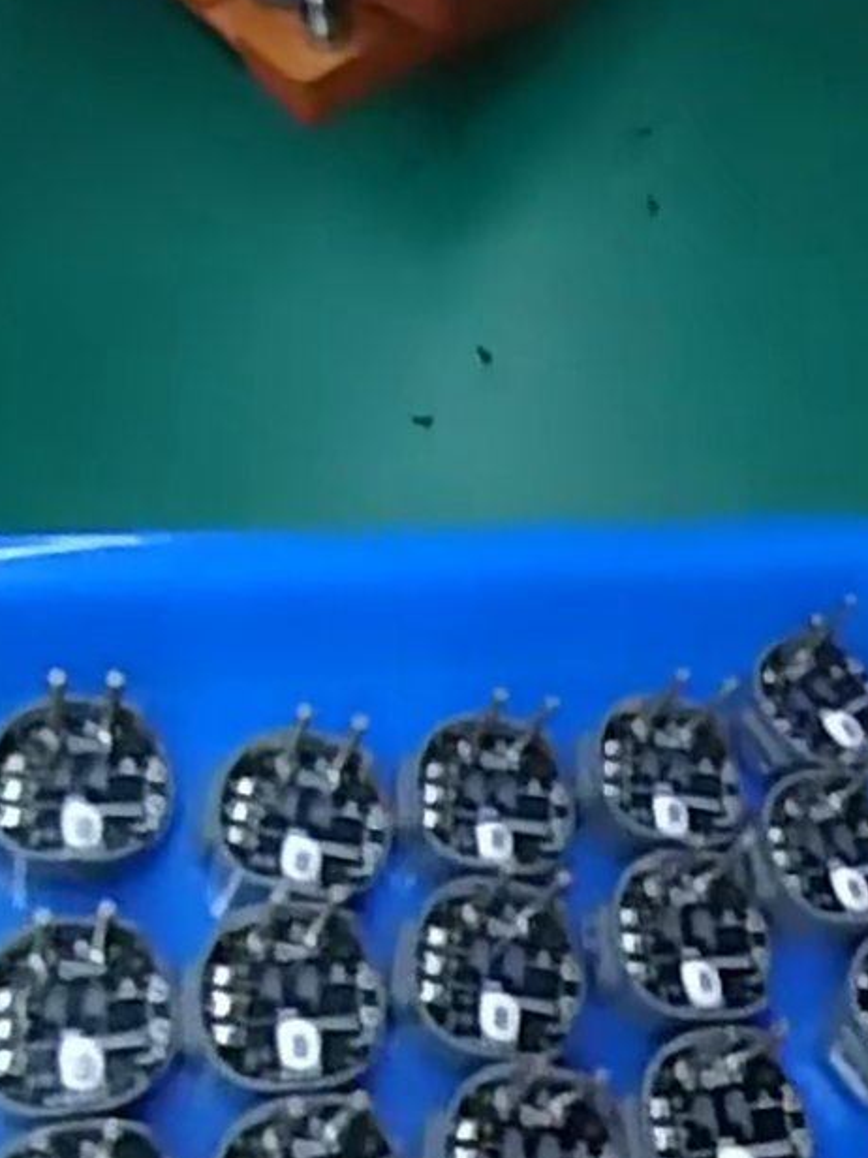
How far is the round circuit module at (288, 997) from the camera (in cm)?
21.1
